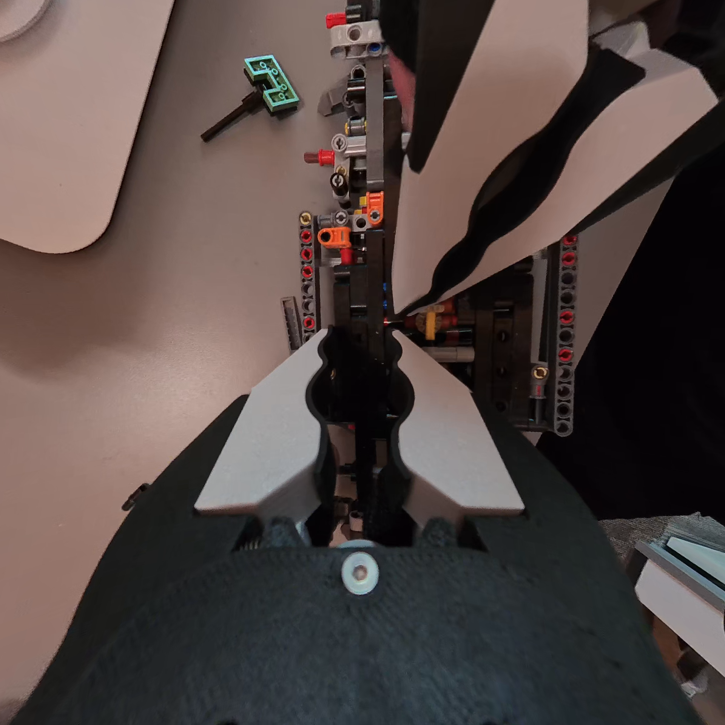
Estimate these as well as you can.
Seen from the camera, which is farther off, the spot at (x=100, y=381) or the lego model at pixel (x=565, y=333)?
The spot at (x=100, y=381), by depth.
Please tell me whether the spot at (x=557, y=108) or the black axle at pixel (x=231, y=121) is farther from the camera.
The black axle at pixel (x=231, y=121).
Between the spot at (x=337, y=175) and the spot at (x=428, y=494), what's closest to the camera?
Going with the spot at (x=428, y=494).
